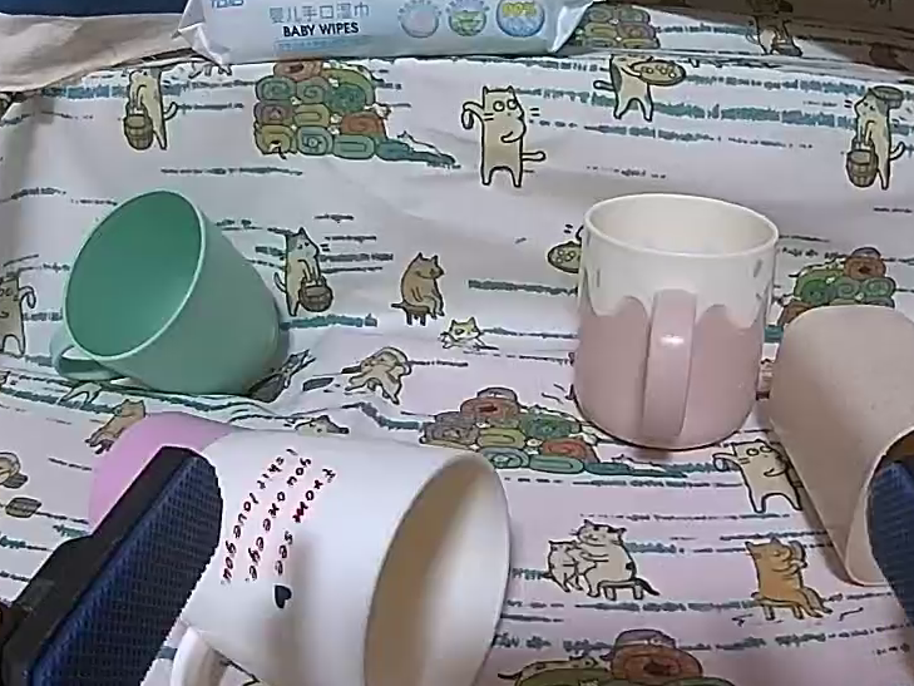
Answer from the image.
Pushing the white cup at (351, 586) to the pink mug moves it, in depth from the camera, farther
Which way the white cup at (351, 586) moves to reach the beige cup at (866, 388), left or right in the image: right.
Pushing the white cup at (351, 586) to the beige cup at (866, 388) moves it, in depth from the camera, farther
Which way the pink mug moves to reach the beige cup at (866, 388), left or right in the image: right.
